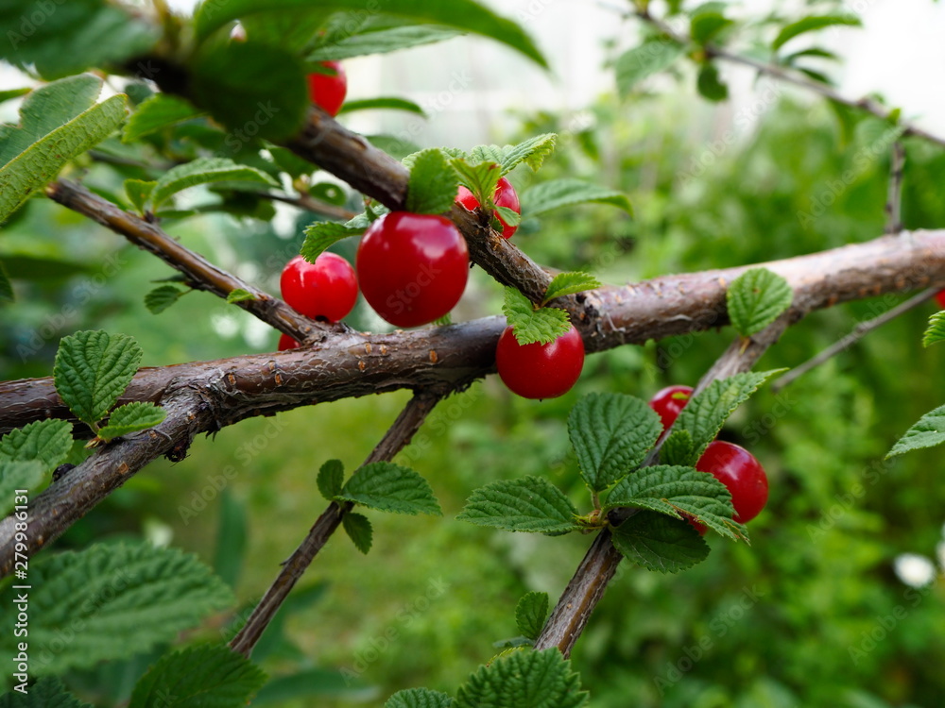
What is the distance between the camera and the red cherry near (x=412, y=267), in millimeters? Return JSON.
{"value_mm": 84}
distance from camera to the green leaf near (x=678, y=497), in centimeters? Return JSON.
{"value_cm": 9.7}
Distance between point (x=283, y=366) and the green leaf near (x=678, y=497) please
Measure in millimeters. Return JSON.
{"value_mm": 55}
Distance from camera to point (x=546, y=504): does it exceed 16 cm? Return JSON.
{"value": false}
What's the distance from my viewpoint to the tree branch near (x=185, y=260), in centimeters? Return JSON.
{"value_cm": 11.8}
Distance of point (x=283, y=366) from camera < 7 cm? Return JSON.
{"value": false}
